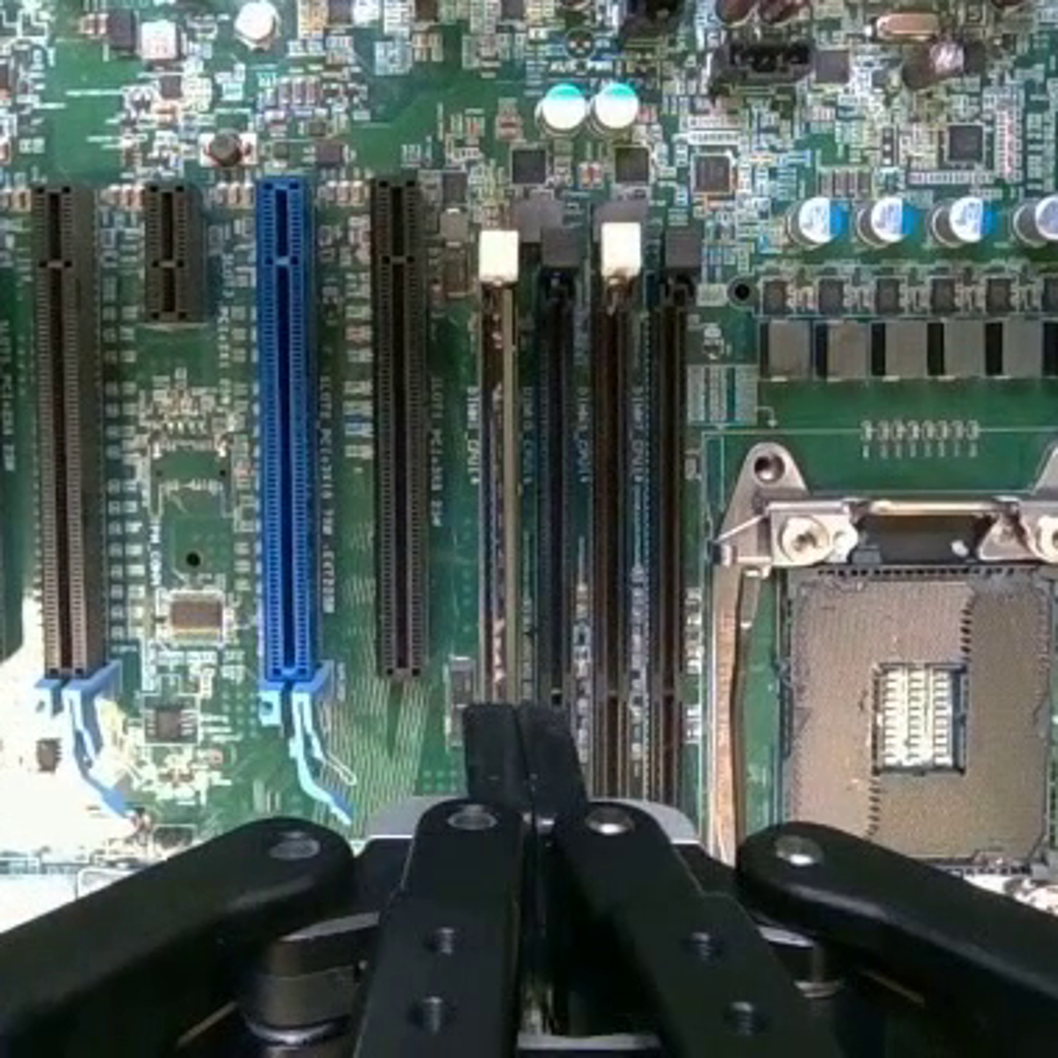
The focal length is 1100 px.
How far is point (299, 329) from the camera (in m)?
0.197
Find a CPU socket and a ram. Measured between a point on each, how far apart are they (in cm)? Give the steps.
CPU socket: pixel (914, 711), depth ≈ 20.1 cm
Ram: pixel (508, 474), depth ≈ 19.9 cm
Offset in the image plane ≈ 8.7 cm
Depth offset = 20.1 - 19.9 = 0.2 cm
Distance = sqrt(offset in the image plane^2 + depth offset^2) = sqrt(8.7^2 + 0.2^2) = 8.7 cm
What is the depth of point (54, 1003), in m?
0.078
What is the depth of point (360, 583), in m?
0.206
